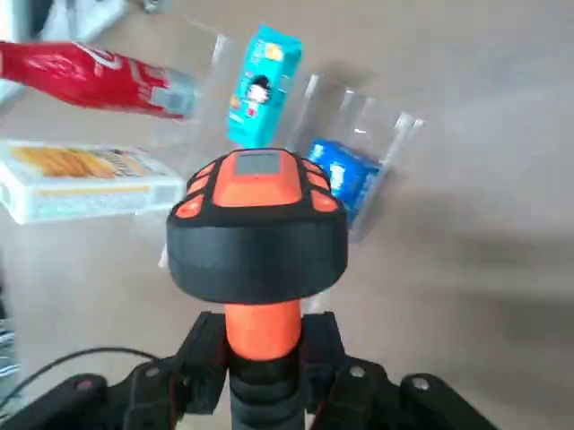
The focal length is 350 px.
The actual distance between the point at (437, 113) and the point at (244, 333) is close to 343 millimetres.
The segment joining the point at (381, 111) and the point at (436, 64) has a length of 73 millimetres.
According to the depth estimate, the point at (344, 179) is 349 millimetres from the camera.
